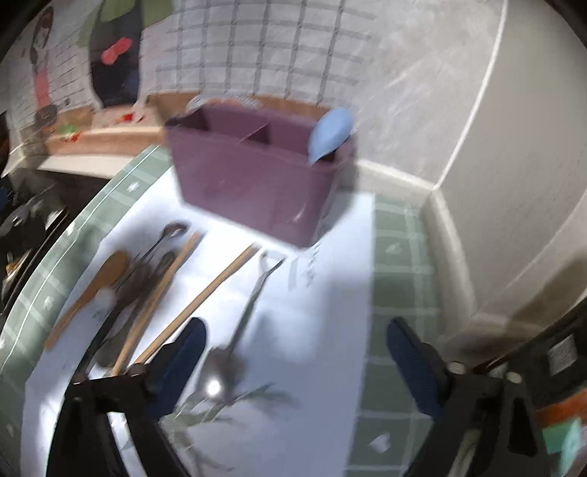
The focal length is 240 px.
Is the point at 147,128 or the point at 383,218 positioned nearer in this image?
the point at 383,218

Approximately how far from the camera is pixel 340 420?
0.137m

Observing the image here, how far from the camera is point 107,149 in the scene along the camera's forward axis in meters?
0.340

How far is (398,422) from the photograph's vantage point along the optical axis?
129 millimetres

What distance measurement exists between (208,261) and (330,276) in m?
0.121

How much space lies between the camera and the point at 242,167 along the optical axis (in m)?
0.196

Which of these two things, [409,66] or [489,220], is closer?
[489,220]

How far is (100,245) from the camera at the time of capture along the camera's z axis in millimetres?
207

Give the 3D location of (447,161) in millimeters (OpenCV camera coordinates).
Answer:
(205, -106, 255)

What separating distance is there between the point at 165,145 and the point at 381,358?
406 millimetres

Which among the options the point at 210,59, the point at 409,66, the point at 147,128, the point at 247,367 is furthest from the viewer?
the point at 147,128

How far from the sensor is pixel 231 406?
137mm

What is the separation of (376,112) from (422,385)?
0.278 m

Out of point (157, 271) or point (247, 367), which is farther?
point (157, 271)

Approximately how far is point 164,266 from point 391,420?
247 millimetres

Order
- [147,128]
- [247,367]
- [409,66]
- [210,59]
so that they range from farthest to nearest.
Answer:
[147,128] → [210,59] → [409,66] → [247,367]

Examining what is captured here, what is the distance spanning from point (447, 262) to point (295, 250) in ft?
0.534

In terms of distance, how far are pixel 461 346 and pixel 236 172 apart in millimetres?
270

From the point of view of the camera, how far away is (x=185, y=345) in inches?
3.07

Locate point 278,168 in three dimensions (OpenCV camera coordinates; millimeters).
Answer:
(-12, -57, 183)

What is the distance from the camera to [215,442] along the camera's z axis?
0.375 feet

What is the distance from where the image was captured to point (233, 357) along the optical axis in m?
0.163

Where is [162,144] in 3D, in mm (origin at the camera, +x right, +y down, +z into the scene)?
(-212, -156, 320)
